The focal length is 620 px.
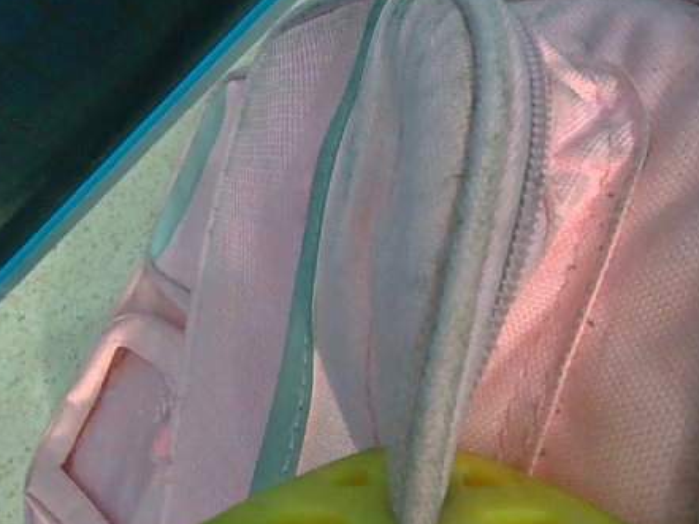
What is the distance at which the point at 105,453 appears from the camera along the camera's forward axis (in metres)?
0.333

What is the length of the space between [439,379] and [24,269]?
478 millimetres

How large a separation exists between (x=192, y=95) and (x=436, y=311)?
1.425ft

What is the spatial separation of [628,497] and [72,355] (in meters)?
0.411

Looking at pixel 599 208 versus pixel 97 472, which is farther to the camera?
pixel 97 472

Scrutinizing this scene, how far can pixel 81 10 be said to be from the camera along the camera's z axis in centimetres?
42.1

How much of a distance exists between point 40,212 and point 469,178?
48.5 centimetres

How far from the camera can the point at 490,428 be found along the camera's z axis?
0.095 metres

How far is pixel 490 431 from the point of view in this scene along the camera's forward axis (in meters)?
0.095

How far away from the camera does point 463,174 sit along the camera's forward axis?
8.1 cm

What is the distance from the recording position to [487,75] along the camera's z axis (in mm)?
83

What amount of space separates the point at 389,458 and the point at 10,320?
1.499 feet

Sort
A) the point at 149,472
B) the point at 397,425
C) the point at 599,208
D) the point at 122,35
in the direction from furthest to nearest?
the point at 122,35 > the point at 149,472 > the point at 599,208 > the point at 397,425

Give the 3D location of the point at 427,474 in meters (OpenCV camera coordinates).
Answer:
(0.009, 0.025, 0.072)

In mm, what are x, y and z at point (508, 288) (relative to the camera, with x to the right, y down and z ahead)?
(21, 4, 80)

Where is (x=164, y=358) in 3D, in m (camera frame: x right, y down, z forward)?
(-0.095, 0.050, 0.330)

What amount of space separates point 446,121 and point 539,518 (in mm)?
53

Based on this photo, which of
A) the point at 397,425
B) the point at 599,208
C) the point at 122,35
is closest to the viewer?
the point at 397,425

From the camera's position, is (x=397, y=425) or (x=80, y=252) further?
(x=80, y=252)

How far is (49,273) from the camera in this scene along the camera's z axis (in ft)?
1.519

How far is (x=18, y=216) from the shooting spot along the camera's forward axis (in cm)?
48.6

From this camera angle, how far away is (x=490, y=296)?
0.078m

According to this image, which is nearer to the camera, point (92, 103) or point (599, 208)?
point (599, 208)
